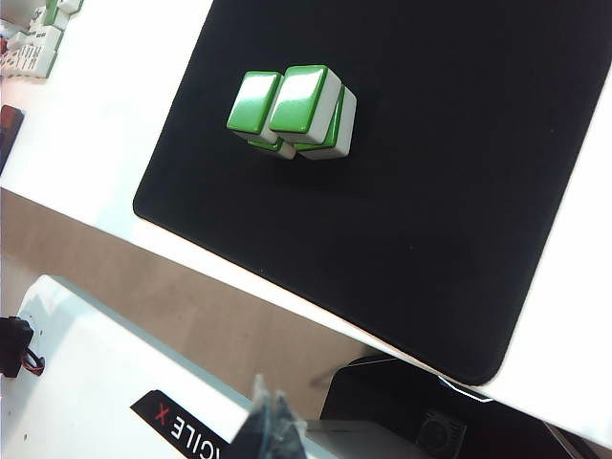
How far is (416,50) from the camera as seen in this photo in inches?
10.98

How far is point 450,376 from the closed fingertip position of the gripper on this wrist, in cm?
15.2

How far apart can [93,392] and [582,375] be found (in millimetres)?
383

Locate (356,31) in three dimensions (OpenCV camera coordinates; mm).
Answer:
(32, -142, 314)

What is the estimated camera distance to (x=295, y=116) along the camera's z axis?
0.267m

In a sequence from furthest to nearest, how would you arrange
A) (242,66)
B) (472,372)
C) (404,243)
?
(242,66) → (404,243) → (472,372)

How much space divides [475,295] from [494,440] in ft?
2.032

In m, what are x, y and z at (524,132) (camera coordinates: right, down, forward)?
(0.111, -0.050, 0.227)

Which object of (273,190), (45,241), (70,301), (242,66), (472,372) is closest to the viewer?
(472,372)

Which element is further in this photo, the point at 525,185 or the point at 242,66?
the point at 242,66

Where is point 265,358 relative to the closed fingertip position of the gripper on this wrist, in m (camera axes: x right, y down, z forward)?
(-0.109, 0.295, 1.015)

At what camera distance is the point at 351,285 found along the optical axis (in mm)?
265

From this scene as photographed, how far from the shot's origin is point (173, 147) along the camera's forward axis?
16.36 inches

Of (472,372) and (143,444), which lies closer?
(472,372)

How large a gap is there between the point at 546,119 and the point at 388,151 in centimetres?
8.8

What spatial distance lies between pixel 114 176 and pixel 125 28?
21.1 centimetres

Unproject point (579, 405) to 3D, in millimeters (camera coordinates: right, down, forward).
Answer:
(115, 76, 187)

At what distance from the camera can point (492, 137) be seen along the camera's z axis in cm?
23.6

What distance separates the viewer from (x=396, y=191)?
263 mm

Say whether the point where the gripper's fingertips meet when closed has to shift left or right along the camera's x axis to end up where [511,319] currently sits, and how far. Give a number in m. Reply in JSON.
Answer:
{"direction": "right", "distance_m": 0.105}

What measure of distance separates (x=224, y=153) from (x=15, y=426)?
1.248 feet

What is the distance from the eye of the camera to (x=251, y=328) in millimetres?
1160

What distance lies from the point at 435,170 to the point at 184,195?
230 mm

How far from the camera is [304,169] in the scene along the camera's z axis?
1.019ft

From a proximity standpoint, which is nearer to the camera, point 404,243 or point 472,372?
point 472,372

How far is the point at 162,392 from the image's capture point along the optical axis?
0.339m

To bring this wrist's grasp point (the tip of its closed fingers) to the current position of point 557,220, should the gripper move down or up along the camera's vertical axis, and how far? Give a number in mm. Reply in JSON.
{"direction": "up", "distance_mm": 41}
